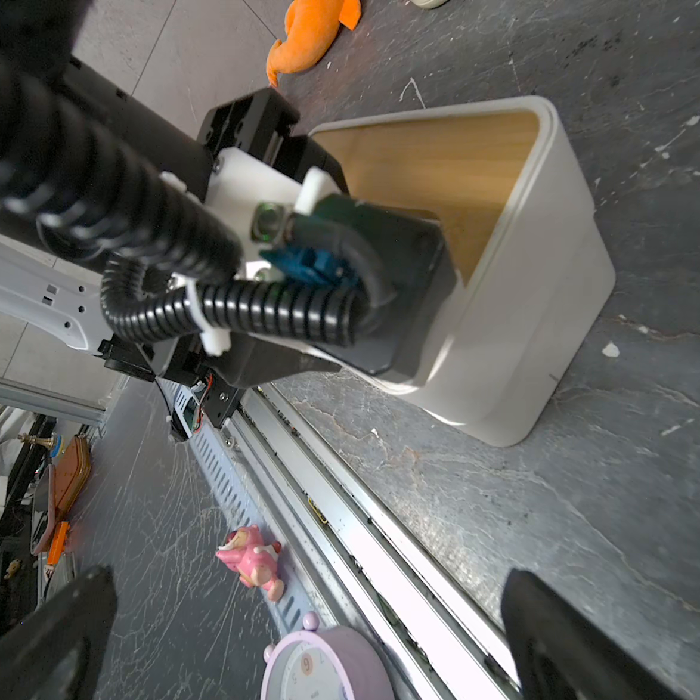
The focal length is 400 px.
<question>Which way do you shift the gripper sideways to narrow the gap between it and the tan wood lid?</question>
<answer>Right.</answer>
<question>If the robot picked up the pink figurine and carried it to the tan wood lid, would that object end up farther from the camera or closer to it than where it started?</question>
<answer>Closer.</answer>
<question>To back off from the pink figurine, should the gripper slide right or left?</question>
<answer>Right.</answer>
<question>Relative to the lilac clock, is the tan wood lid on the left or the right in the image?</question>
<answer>Right.</answer>
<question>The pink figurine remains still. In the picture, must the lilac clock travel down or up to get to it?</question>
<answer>Up.</answer>
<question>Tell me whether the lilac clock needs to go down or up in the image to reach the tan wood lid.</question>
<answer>Up.</answer>
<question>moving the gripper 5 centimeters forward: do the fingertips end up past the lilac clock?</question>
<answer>Nope.</answer>
